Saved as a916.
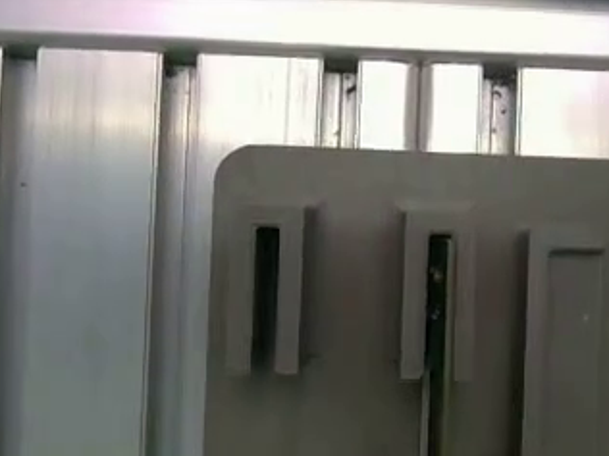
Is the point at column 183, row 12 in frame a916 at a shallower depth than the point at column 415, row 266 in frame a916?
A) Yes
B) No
B) No
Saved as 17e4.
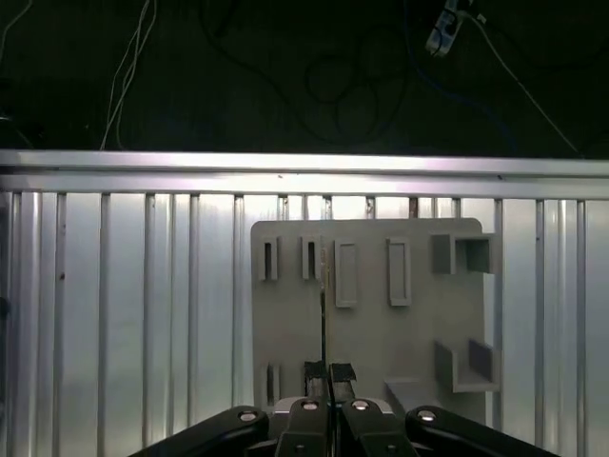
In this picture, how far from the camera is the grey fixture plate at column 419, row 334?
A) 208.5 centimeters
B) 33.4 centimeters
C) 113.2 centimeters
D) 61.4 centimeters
B) 33.4 centimeters
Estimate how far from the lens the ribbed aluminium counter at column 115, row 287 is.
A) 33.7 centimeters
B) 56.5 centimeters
A) 33.7 centimeters
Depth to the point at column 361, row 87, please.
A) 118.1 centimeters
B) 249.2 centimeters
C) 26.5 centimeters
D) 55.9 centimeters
A) 118.1 centimeters
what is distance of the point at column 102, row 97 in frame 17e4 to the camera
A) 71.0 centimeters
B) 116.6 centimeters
B) 116.6 centimeters
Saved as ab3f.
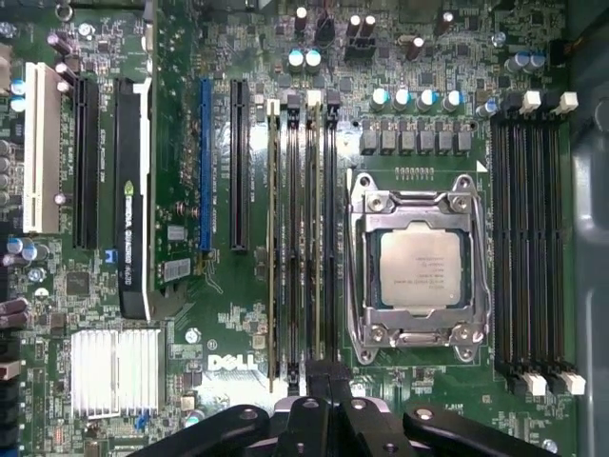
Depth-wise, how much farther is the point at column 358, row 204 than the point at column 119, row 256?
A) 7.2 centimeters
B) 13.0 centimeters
A) 7.2 centimeters
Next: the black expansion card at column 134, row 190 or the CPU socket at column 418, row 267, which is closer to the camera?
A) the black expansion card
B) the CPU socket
A) the black expansion card
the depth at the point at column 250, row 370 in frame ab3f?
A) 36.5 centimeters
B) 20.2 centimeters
B) 20.2 centimeters
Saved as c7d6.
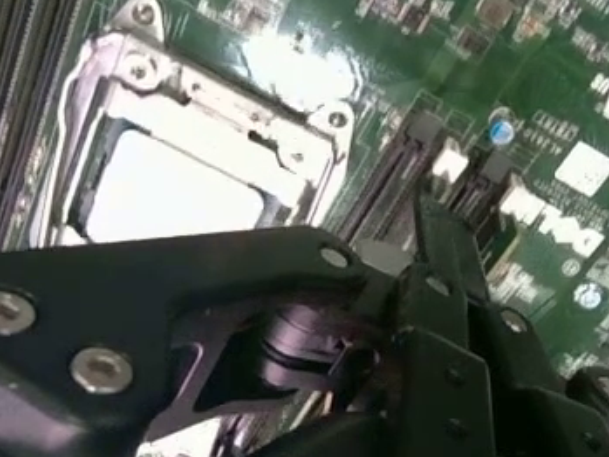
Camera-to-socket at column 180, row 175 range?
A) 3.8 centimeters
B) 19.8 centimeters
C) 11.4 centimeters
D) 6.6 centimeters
B) 19.8 centimeters
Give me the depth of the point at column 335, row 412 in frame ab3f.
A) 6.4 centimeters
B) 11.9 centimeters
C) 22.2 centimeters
B) 11.9 centimeters
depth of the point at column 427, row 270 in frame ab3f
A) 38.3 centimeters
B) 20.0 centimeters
B) 20.0 centimeters
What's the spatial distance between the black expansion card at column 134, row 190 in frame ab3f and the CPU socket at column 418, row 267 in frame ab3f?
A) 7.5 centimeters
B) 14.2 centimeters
B) 14.2 centimeters
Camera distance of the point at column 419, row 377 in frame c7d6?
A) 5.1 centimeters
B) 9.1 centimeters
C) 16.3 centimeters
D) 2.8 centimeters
B) 9.1 centimeters
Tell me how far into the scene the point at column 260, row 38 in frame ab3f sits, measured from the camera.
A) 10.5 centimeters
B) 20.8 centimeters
B) 20.8 centimeters
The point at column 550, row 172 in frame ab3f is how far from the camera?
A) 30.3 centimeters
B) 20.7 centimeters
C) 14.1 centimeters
B) 20.7 centimeters
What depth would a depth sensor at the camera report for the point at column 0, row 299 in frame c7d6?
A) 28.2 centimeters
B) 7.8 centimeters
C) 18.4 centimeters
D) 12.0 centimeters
B) 7.8 centimeters
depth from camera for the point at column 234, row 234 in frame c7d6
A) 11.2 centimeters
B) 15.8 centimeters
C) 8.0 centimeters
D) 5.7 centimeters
A) 11.2 centimeters
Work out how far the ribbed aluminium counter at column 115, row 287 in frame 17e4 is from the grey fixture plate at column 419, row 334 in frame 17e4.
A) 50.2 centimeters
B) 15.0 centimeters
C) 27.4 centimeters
C) 27.4 centimeters
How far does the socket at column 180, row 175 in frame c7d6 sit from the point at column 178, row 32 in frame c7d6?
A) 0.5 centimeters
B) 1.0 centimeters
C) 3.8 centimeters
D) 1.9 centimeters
C) 3.8 centimeters
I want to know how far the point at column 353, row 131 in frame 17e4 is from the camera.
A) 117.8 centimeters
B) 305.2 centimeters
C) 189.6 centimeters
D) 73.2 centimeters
A) 117.8 centimeters
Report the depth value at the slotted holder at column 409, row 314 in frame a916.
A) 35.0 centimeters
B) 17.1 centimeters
B) 17.1 centimeters
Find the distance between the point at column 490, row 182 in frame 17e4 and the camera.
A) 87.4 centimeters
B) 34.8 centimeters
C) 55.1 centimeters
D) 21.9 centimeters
B) 34.8 centimeters
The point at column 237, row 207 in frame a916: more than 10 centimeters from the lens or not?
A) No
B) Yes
B) Yes
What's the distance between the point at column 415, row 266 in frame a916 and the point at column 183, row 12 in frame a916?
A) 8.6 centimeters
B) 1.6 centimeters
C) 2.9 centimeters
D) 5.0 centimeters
A) 8.6 centimeters
